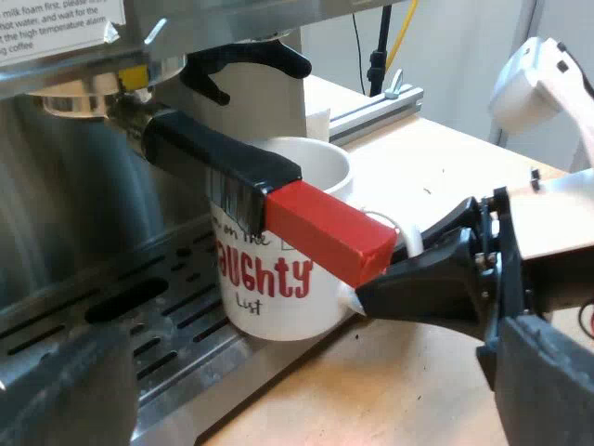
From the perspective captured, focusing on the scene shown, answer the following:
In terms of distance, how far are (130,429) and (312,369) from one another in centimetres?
27.9

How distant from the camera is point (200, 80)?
1.024 feet

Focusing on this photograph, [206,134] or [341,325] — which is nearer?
[206,134]

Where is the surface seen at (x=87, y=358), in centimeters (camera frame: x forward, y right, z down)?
(10.0, -3.8, 2.1)

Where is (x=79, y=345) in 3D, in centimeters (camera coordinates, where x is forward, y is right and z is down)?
(10.5, -4.2, 2.0)

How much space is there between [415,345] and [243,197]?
250 millimetres

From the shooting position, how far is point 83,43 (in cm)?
19.4

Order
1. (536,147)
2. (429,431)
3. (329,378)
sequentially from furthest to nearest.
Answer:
(536,147)
(329,378)
(429,431)

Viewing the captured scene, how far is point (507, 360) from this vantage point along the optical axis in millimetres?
112

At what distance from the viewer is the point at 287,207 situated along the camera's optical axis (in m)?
0.197

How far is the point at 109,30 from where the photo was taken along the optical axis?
199mm

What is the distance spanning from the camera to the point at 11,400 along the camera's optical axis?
0.283 ft

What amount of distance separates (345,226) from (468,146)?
0.546 meters

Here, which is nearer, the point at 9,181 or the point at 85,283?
the point at 9,181

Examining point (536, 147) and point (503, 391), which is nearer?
point (503, 391)

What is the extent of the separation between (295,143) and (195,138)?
5.11 inches

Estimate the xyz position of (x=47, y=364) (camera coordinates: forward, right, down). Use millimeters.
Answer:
(98, -44, 22)

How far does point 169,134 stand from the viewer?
23.2cm

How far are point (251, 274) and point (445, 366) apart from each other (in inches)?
6.98

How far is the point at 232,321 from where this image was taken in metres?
0.339

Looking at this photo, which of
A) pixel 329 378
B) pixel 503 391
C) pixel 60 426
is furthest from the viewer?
pixel 329 378

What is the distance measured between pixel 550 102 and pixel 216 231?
0.173 metres

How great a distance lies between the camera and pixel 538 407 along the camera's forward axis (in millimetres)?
100
